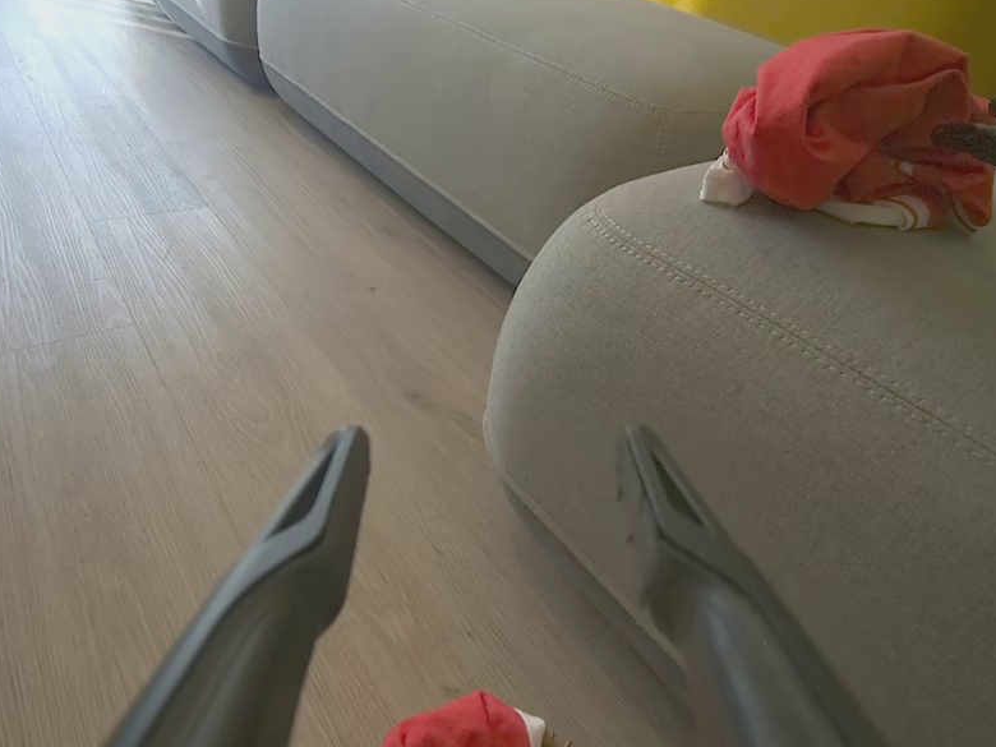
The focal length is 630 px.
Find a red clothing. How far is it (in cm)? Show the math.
Pixel: (845, 106)
Opposite edges: (853, 202), (872, 30)
Size in the image = sqrt((872 - 853)^2 + (202 - 30)^2) = 173 px
Actual size: about 9.4 cm
Distance = focal length * actual size / size in the image = 630 * 9.4 / 173 = 34.2 cm
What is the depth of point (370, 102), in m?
1.048
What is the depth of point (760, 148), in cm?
32.6
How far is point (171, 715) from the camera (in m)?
0.062
